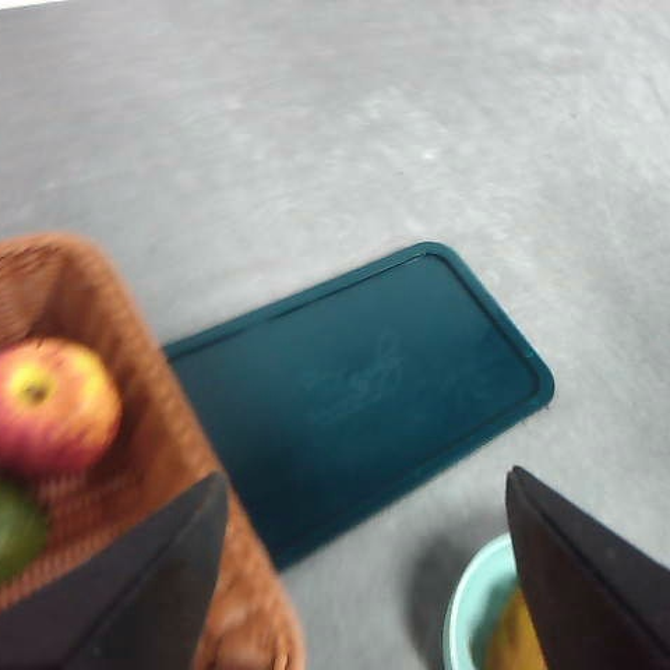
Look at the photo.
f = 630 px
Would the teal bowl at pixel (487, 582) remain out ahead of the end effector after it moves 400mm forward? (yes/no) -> No.
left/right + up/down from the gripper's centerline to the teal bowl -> Right 69mm, down 199mm.
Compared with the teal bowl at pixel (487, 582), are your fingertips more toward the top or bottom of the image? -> Top.
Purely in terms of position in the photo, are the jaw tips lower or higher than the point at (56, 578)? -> Higher.
